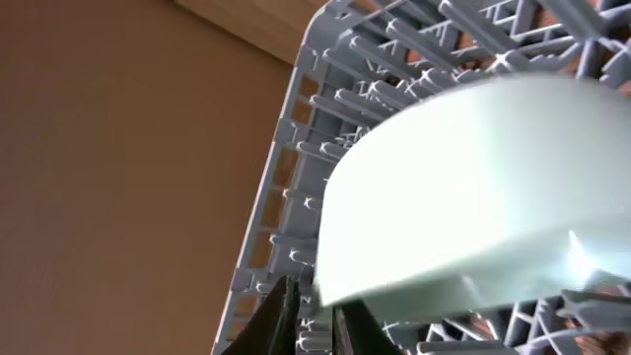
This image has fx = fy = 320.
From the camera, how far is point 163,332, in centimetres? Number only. 50.9
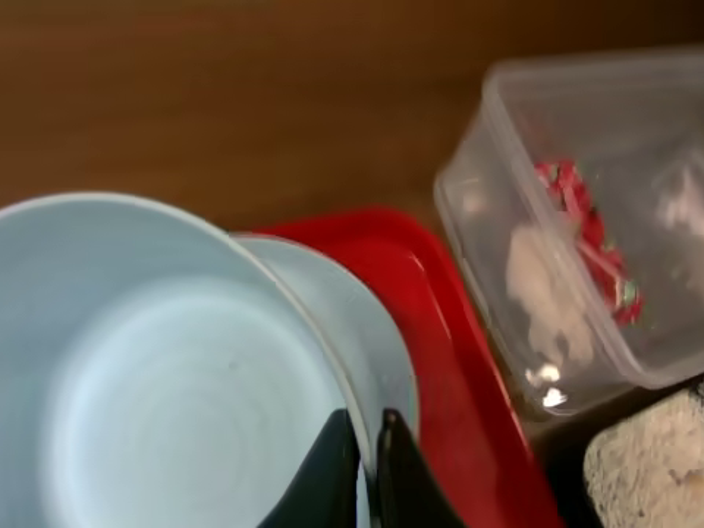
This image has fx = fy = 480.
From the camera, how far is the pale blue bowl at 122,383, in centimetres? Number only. 13.3
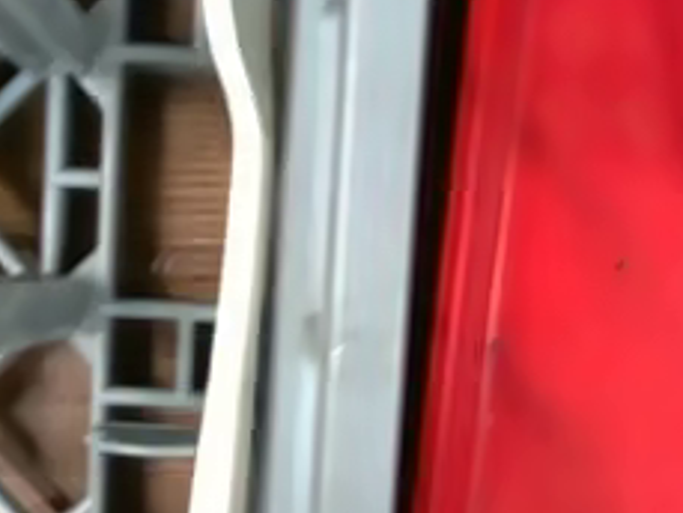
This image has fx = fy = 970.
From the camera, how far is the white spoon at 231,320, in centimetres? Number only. 16.5
